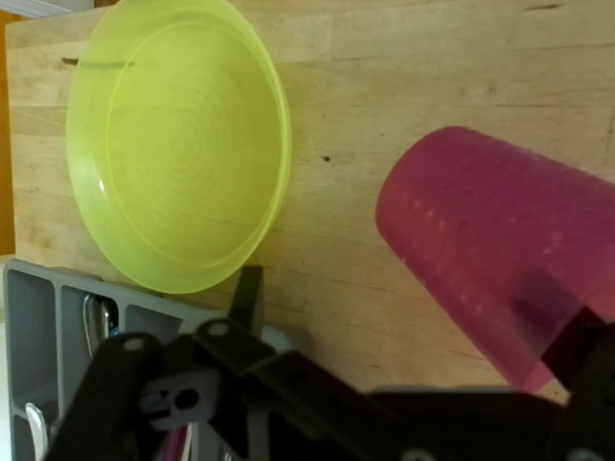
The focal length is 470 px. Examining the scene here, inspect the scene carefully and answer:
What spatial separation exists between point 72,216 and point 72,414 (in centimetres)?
32.7

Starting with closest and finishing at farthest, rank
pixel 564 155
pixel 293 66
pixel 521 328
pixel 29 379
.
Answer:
1. pixel 521 328
2. pixel 564 155
3. pixel 293 66
4. pixel 29 379

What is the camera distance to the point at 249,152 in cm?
27.8

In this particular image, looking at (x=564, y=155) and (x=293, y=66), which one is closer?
(x=564, y=155)

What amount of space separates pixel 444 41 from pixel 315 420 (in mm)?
192

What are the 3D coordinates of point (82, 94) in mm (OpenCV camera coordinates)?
(-157, -95, 326)

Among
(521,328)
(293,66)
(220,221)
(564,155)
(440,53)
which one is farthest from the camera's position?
(220,221)

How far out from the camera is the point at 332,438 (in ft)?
0.245

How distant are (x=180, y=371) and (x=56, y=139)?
333 millimetres

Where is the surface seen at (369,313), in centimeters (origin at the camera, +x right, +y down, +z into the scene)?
(3.3, 4.4, 25.2)

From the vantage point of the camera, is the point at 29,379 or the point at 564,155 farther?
the point at 29,379

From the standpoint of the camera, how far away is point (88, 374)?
0.097 metres

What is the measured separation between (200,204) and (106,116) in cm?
10.5

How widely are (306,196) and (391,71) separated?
0.260 ft

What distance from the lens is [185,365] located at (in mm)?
110

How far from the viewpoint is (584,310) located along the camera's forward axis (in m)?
0.126

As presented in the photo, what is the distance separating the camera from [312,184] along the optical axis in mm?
261

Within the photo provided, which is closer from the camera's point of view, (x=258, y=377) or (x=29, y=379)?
(x=258, y=377)

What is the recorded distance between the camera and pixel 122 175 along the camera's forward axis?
335mm

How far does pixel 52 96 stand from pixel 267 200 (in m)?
0.222

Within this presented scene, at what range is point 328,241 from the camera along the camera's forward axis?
0.851 feet

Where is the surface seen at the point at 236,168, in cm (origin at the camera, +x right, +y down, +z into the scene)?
(-4.3, -3.8, 28.4)

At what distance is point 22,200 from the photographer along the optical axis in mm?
406
